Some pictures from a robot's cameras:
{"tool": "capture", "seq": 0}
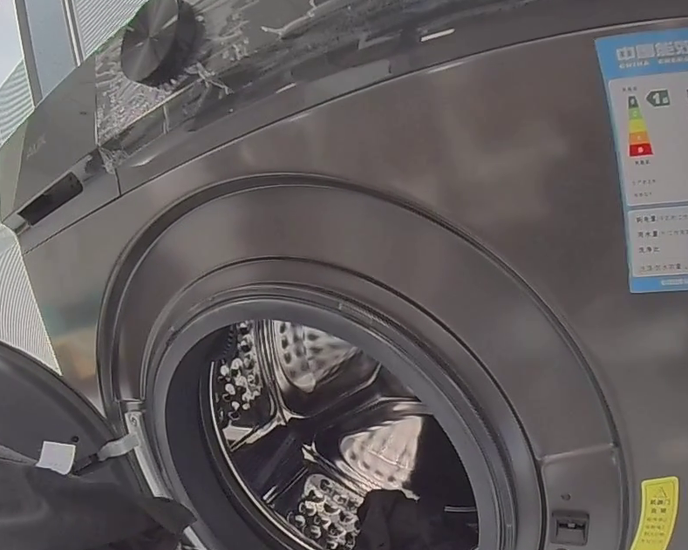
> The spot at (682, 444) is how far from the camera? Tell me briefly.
Depth: 18.2 cm.
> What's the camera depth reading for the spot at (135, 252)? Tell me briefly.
32.9 cm or so.
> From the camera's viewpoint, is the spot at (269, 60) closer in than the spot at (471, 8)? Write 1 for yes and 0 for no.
0
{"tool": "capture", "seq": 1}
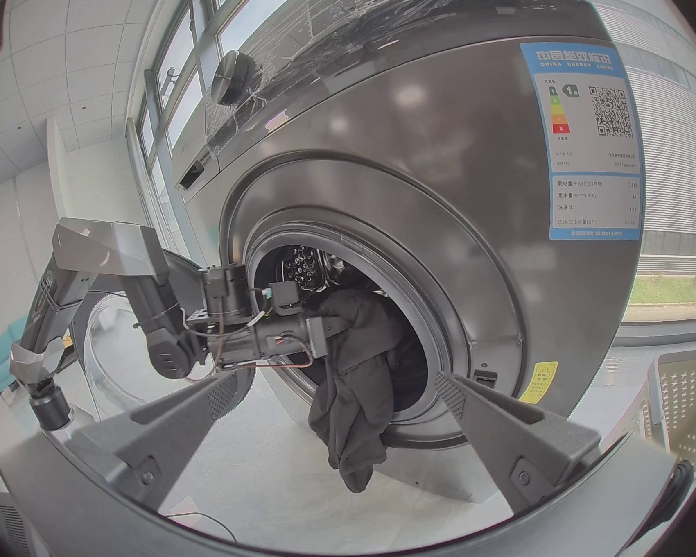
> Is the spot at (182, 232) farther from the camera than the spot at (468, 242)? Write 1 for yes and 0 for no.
1
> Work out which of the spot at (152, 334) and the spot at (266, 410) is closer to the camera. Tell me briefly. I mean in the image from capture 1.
The spot at (152, 334) is closer.
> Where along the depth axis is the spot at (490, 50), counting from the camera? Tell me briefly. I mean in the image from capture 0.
It's roughly 19.5 cm from the lens.
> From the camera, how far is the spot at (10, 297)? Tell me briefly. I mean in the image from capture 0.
178.1 cm or so.
